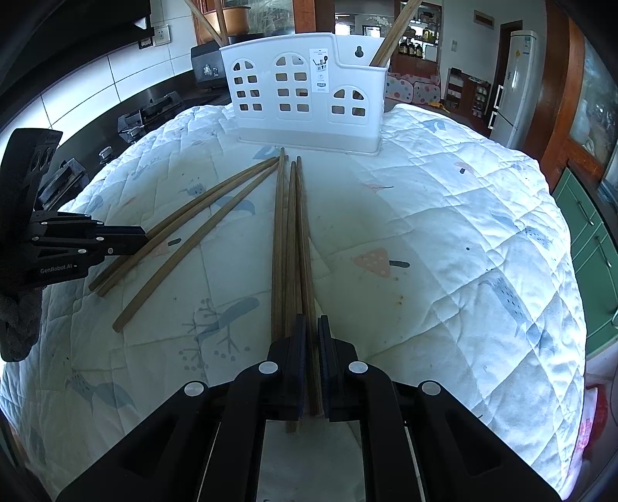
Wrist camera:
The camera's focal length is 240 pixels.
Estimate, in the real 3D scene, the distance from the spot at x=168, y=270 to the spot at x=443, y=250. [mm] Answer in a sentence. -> distance from the spot at x=168, y=270 to the spot at x=443, y=250 is roughly 213 mm
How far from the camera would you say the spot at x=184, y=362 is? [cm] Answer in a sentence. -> In this image, the depth of the spot at x=184, y=362 is roughly 12.1 cm.
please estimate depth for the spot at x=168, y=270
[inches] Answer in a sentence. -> The spot at x=168, y=270 sits 6.4 in from the camera.
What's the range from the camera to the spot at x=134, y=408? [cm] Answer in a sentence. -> The estimated depth of the spot at x=134, y=408 from the camera is 9.9 cm.
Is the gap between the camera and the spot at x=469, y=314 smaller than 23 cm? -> Yes
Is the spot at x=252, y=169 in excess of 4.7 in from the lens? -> Yes
